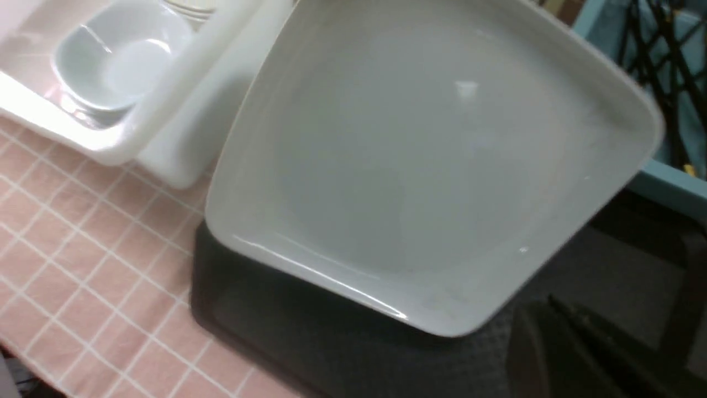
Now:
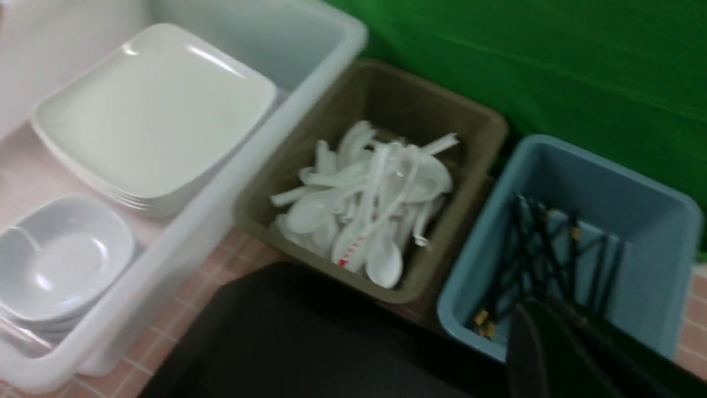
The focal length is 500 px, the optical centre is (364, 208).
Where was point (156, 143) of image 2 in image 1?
out of view
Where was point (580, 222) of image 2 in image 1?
out of view
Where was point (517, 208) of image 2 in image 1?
[634, 12]
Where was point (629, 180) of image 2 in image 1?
out of view
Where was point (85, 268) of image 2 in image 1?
[153, 71]
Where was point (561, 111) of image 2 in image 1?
out of view
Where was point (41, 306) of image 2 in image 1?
[112, 104]
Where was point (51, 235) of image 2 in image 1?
[119, 39]
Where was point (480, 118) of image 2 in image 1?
out of view
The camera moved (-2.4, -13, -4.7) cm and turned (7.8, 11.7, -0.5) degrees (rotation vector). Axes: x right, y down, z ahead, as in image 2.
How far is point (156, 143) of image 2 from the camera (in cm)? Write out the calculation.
In image 1: out of view, so can't triangulate
Depth by eye ≈ 62.1 cm
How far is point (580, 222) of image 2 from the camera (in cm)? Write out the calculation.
In image 1: out of view, so can't triangulate
Depth by eye ≈ 66.7 cm
